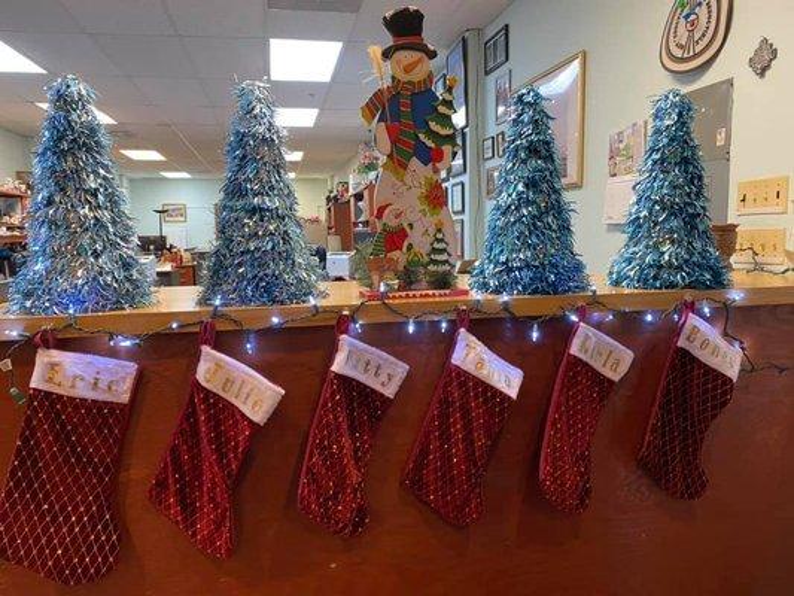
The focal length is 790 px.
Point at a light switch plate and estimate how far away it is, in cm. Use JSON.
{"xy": [761, 246], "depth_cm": 264.7}
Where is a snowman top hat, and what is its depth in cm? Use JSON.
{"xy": [407, 32], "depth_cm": 204.4}
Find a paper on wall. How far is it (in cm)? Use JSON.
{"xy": [618, 198], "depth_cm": 354.2}
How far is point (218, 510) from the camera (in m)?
1.873
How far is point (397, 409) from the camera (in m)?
2.046
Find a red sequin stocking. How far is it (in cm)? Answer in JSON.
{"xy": [212, 447], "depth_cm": 185.1}
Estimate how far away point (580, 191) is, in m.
3.928
